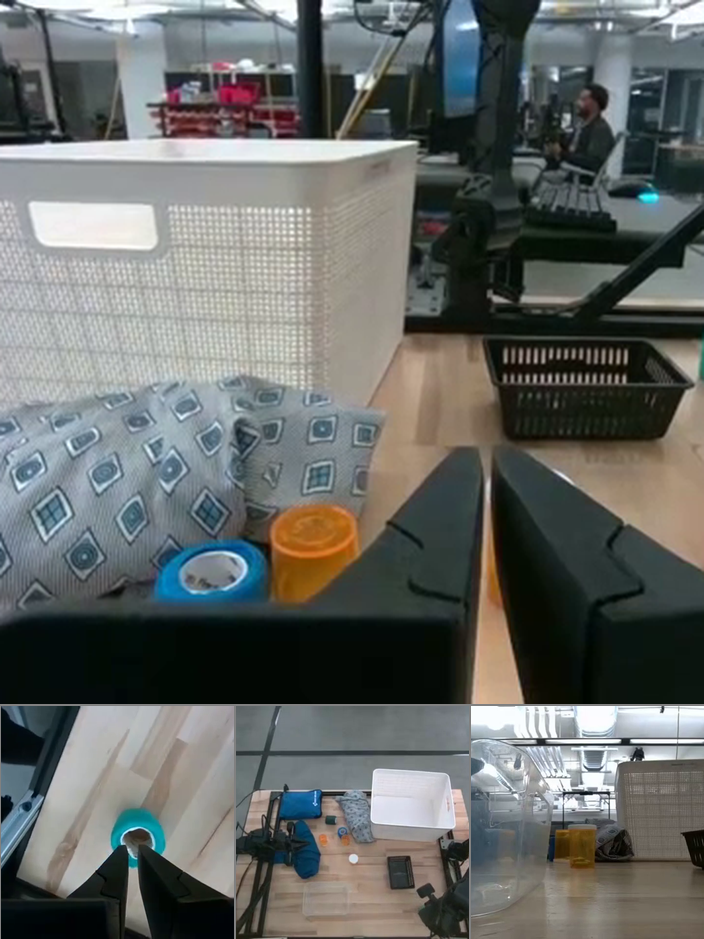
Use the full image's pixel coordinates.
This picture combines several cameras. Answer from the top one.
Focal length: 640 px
> from the fingertips, is the orange cap @ (313,546) under 10 centimetres away
Answer yes or no.
no
> fingers -> the pale grey patterned cloth @ (53,502): lateral, vertical, depth, in centimeters? Roughly is fine. Spell it out.
left: twenty centimetres, down: twelve centimetres and forward: eighteen centimetres
> Which gripper-frame move puts the fingers right at the blue tape roll @ (210,576), in centimeters? Roughly is fine. Spell it out.
left: eleven centimetres, down: fourteen centimetres and forward: fifteen centimetres
